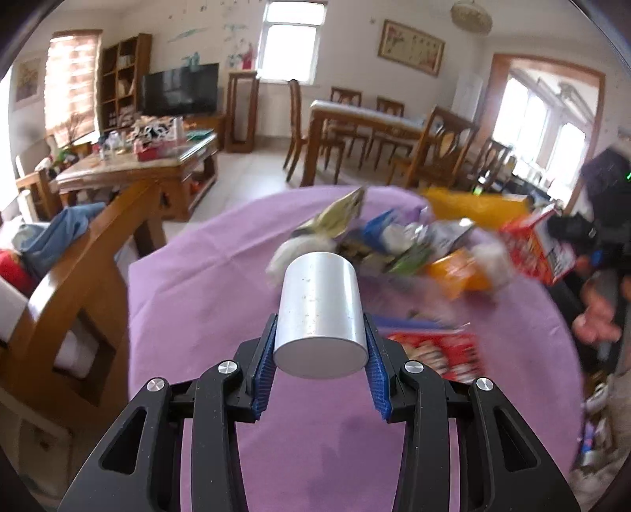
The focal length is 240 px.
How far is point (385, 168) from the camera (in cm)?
293.3
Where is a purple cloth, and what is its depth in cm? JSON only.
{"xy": [205, 315], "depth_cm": 20.0}
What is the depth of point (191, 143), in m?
1.482
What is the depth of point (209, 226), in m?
0.298
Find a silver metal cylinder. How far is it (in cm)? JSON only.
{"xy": [320, 315], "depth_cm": 10.2}
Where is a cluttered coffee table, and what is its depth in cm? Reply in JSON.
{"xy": [138, 166], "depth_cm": 117.3}
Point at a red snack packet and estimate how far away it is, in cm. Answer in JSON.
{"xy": [438, 351], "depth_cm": 16.6}
